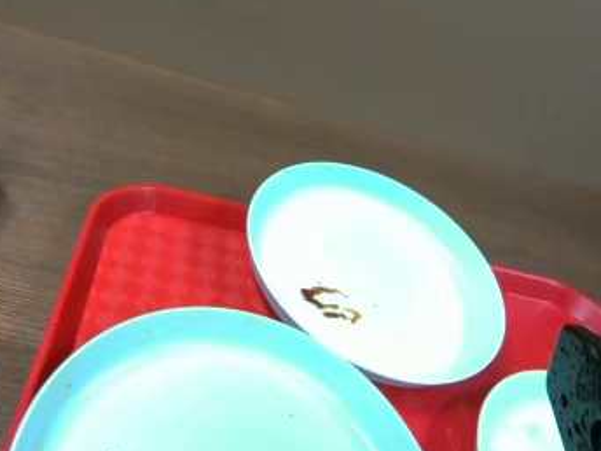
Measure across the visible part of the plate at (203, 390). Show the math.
Physical size: about 16.3 cm
Opposite edges: (42, 388), (376, 388)
Apparent size = 376 - 42 = 334 px
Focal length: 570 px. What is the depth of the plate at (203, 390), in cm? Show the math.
Distance = focal length * physical size / apparent size = 570 * 16.3 / 334 = 27.8 cm
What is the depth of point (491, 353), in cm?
34.5
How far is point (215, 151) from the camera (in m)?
0.497
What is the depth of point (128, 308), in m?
0.312
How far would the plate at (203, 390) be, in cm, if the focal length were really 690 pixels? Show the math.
Distance = focal length * physical size / apparent size = 690 * 16.3 / 334 = 33.7 cm
